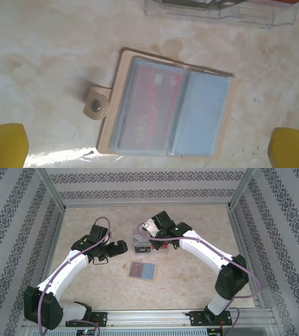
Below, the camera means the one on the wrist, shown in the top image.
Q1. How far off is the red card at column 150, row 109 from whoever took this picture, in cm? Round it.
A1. Approx. 25 centimetres.

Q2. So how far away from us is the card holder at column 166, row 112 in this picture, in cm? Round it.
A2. Approx. 26 centimetres.

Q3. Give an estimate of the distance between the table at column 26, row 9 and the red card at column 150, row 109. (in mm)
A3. Approx. 149 millimetres.

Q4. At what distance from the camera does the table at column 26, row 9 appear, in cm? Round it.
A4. Approx. 20 centimetres.

